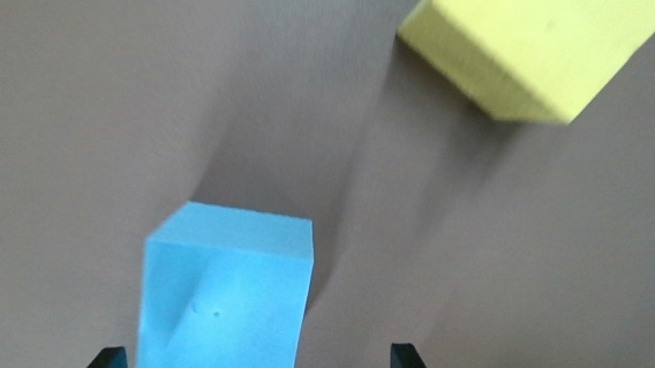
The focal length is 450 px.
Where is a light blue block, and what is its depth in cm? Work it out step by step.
Pixel: (228, 270)
Opposite edges: (143, 292), (302, 317)
Span in the image = sqrt((302 - 143)**2 + (317 - 292)**2) = 161 px
Real span ~ 5.8 cm
Depth = focal length * real span / span in the image = 450 * 5.8 / 161 = 16.2 cm
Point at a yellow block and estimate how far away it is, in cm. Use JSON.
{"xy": [541, 9], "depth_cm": 13.7}
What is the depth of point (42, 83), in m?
0.21
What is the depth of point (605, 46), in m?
0.14
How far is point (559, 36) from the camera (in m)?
0.14
